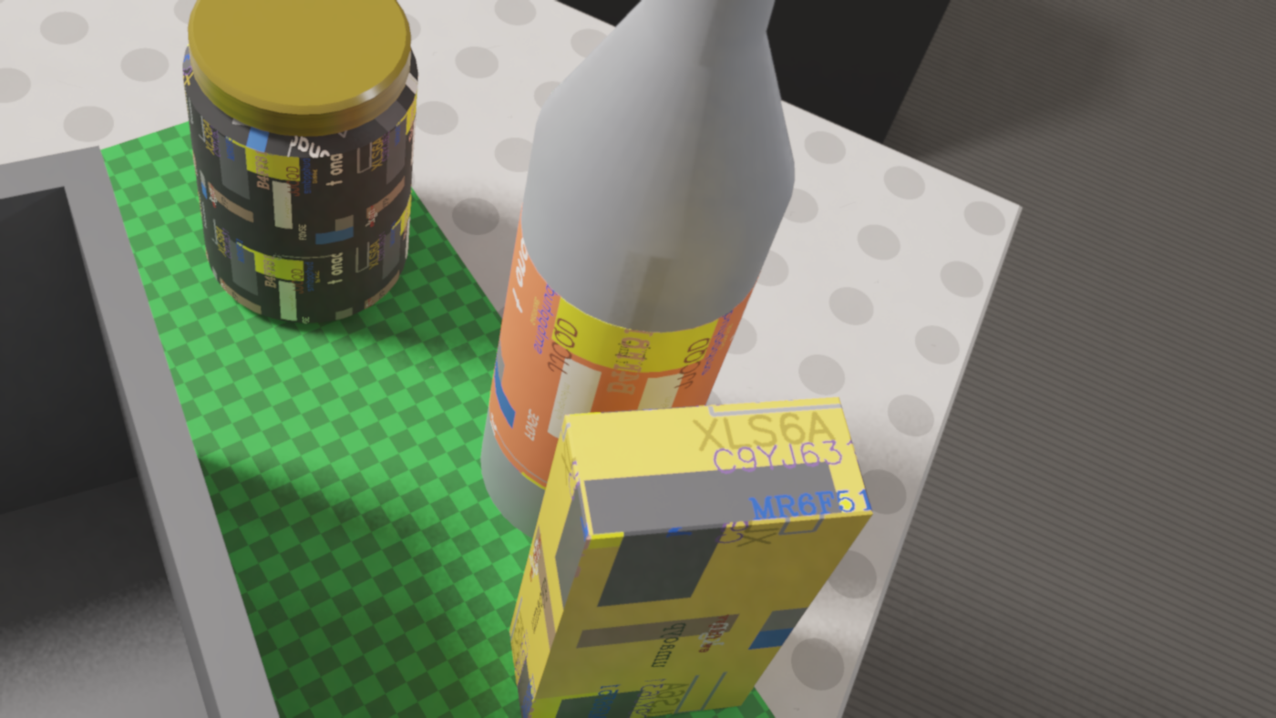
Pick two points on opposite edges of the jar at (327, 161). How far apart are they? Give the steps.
Actual size ≈ 7.7 cm
Edges: (194, 161), (412, 161)
Size in the image = 412 - 194 = 218 px
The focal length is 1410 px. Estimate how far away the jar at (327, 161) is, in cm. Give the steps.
Depth = focal length × actual size / size in the image = 1410 × 7.7 / 218 = 49.8 cm
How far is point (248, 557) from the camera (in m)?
0.513
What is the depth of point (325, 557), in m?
0.518
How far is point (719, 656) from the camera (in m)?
0.464
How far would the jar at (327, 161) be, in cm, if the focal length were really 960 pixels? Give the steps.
Depth = focal length × actual size / size in the image = 960 × 7.7 / 218 = 33.9 cm
